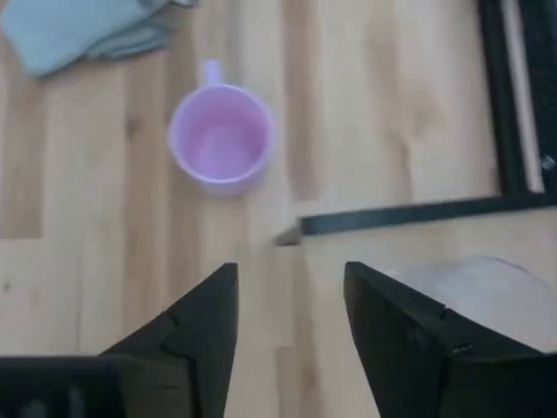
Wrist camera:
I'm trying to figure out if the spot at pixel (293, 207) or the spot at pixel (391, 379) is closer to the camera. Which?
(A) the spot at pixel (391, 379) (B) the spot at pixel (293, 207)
A
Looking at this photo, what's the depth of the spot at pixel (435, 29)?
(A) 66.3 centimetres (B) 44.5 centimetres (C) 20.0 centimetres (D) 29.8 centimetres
B
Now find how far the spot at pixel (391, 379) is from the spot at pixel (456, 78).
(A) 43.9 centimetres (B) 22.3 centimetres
A
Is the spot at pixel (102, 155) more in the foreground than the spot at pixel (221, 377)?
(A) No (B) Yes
A
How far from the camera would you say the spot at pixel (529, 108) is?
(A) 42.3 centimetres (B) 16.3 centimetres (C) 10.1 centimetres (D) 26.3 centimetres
A
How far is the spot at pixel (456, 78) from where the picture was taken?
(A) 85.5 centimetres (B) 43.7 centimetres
B
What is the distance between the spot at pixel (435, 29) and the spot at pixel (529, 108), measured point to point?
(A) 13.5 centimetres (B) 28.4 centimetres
A
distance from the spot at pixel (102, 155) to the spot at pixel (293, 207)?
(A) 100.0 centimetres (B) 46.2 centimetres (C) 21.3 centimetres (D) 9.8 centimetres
C
